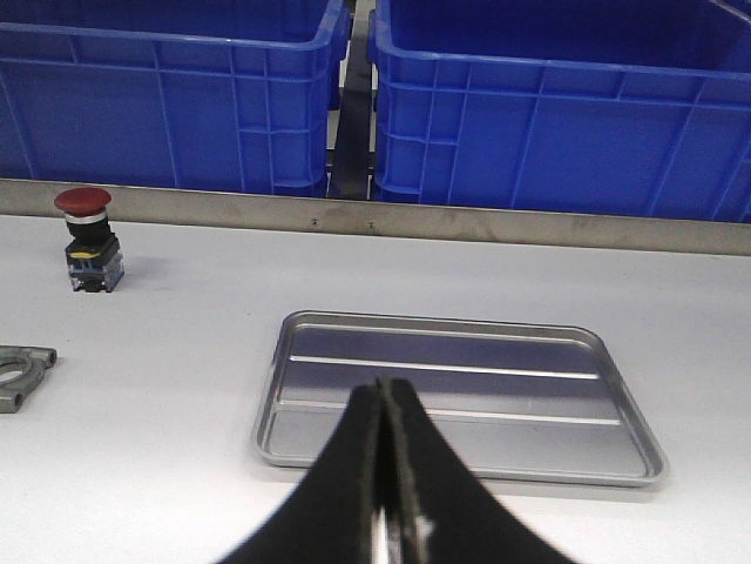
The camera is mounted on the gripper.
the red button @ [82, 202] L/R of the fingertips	Left.
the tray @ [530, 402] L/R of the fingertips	Right.
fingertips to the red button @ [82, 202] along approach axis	0.32 metres.
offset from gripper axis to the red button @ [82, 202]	0.22 metres left / 0.04 metres down.
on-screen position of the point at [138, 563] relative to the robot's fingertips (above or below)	Below.
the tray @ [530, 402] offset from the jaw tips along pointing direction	0.23 metres.
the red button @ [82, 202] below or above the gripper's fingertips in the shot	Above.
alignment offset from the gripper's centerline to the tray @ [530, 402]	0.10 metres right / 0.14 metres down.
